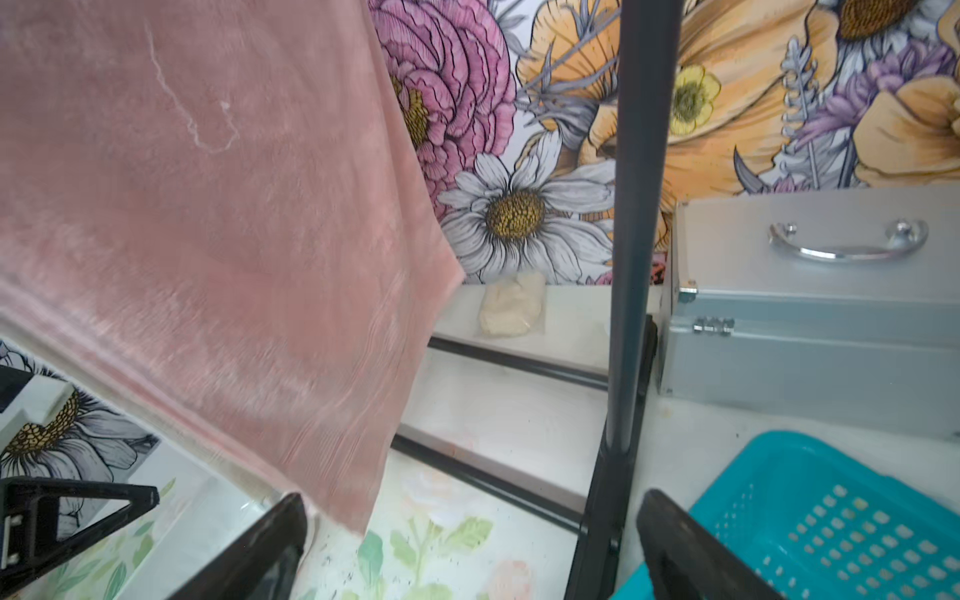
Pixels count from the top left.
(1) The metal case seen at <815, 328>, left or right of the fingertips, and how much? (in millimetres)
Solution: 292 to the right
(2) How far away from the viewer does the pink towel seen at <261, 173> sit? (in millimetres) Just the number.
Solution: 237
(3) Along the approach direction, how far is the metal case seen at <815, 328> past the fingertips? (in millimetres) Just the number.
Solution: 191
(4) Gripper-to-pink towel seen at <261, 173> alignment offset, please. (in millimetres)
Solution: 150 to the left; 64 up
(5) How far is the teal basket seen at <831, 530> displaced sideways from the gripper fingers? (in millimetres)
Solution: 281 to the right
(6) Robot self-check: advance 70 mm in gripper direction; still short of the teal basket seen at <831, 530>? Write 1 for yes and 0 for no.
Solution: 1
(7) In the wrist cam view, is the teal basket seen at <831, 530> up or down from where the gripper points, and by how much? (in millimetres)
Solution: 170 down
